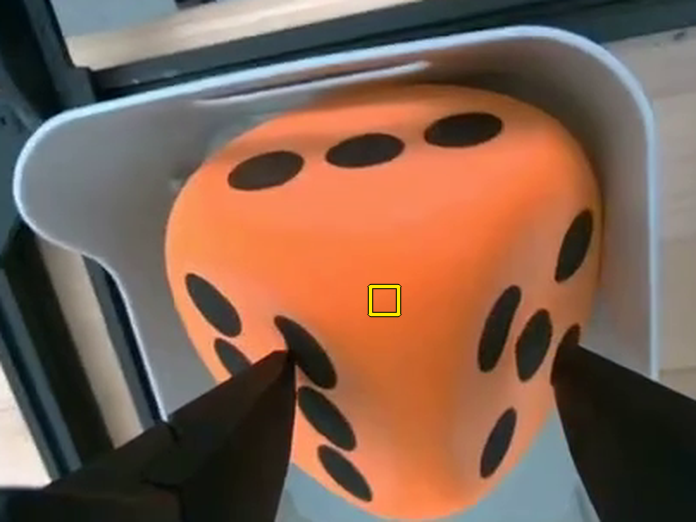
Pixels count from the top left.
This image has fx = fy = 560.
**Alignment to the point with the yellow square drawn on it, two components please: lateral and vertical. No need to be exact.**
Left 0.01 m and up 0.02 m.

